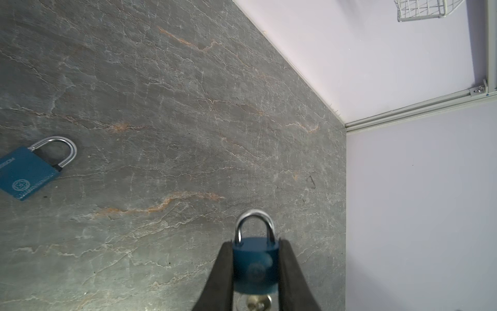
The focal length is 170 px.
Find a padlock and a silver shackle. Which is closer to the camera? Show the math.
Padlock: at (254, 251), depth ≈ 8.2 cm
Silver shackle: at (54, 138), depth ≈ 19.0 cm
Depths: 8.2 < 19.0
Closer to the camera: padlock
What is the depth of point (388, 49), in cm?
47.4
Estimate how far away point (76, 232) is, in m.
0.192
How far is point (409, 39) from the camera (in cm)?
44.2
